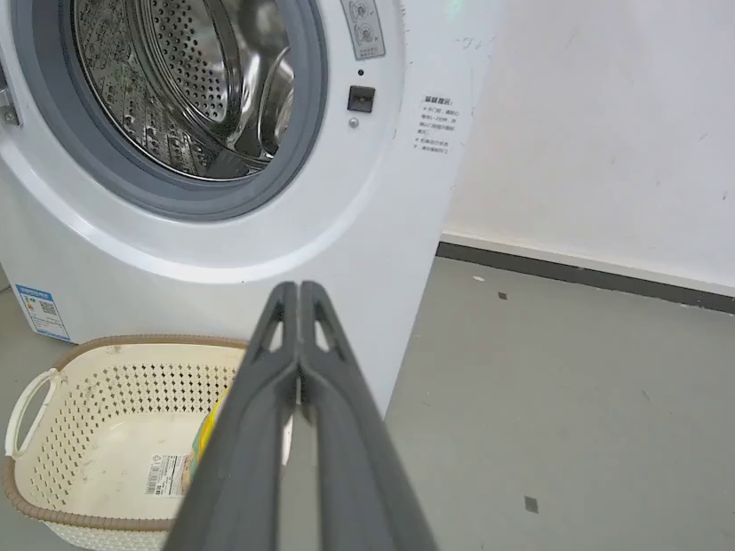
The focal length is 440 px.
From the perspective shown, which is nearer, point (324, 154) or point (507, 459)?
point (324, 154)

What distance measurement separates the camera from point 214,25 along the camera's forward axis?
721 millimetres

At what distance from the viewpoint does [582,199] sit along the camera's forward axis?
0.950m

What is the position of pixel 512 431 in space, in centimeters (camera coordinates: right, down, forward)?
(22.4, 24.6, 73.7)

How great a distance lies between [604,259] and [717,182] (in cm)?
23.4

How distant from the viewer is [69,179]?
495 mm

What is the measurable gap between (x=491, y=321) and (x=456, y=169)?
1.925 ft

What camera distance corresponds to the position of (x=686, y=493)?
0.698 meters

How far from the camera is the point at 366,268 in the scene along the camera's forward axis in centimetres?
48.9

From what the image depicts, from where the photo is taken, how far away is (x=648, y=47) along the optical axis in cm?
78.3

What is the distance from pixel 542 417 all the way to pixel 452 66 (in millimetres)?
608

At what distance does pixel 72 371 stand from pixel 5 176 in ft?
0.882

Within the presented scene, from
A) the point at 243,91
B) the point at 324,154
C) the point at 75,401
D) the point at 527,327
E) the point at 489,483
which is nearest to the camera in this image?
the point at 324,154

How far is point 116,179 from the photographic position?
1.607 feet

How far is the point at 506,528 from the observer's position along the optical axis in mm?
612

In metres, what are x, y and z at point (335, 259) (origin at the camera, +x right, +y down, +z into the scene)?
(-0.037, -0.018, 0.488)

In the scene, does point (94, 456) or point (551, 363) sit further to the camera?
point (551, 363)

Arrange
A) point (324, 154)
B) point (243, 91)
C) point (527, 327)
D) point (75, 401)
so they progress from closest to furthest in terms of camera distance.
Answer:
point (324, 154) → point (75, 401) → point (243, 91) → point (527, 327)

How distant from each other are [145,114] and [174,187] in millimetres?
351

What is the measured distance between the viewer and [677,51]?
78.2 centimetres

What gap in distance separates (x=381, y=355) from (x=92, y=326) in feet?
1.493

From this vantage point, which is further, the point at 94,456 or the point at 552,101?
the point at 552,101

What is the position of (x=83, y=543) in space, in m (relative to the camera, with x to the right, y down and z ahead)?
(-0.310, 0.298, 0.430)
